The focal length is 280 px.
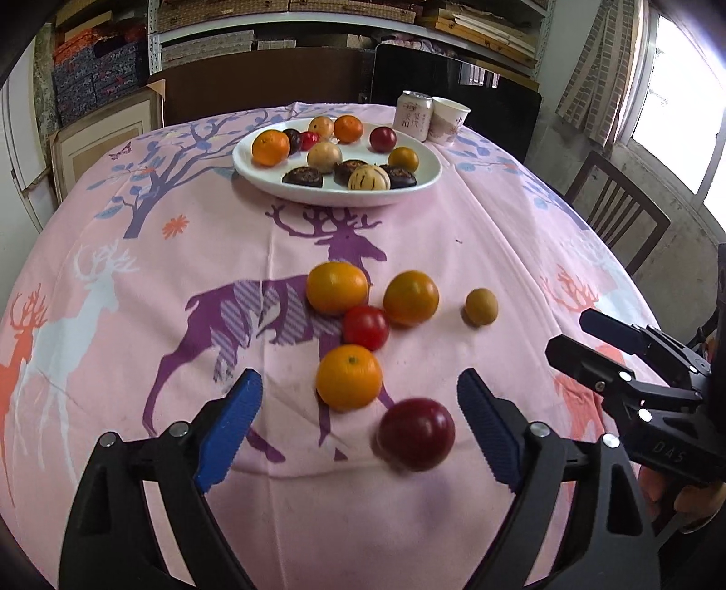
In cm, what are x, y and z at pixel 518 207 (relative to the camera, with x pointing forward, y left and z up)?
(32.7, -22.1, 12.8)

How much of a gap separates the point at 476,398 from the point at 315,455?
9.3 centimetres

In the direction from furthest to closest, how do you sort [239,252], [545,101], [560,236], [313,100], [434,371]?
[545,101]
[313,100]
[560,236]
[239,252]
[434,371]

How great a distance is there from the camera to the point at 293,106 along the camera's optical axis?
0.491 m

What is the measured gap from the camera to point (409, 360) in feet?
0.590

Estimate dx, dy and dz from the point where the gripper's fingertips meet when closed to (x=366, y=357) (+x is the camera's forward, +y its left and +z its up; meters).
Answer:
(0.013, -0.004, 0.005)

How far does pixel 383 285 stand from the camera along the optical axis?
21.6 centimetres

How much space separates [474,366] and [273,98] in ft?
3.896

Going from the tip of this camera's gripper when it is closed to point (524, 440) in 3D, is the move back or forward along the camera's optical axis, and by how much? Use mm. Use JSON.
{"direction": "back", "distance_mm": 65}

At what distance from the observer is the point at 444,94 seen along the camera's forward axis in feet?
6.775

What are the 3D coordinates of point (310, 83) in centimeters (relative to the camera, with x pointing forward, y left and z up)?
(87.3, 19.9, 87.7)

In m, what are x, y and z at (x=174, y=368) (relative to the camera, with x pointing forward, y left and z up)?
(0.151, 0.122, -0.046)

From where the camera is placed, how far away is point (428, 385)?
0.557 feet

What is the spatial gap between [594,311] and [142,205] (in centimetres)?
46.2

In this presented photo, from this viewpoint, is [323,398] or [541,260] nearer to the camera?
[323,398]

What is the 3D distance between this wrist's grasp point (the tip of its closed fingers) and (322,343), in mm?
55

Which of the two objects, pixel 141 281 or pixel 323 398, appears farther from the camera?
pixel 141 281

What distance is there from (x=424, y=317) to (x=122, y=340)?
223mm

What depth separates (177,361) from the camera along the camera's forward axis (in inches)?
6.07

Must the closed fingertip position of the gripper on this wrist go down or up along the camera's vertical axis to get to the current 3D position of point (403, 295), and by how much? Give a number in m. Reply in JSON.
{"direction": "up", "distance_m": 0.037}

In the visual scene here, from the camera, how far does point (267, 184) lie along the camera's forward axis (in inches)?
9.08

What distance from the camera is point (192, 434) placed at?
6.7 cm

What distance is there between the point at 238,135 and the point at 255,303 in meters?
0.373

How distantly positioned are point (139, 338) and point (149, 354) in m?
0.018

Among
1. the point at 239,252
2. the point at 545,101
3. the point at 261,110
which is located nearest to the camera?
the point at 239,252

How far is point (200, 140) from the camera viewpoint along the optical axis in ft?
1.226

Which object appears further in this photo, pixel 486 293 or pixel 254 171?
pixel 254 171
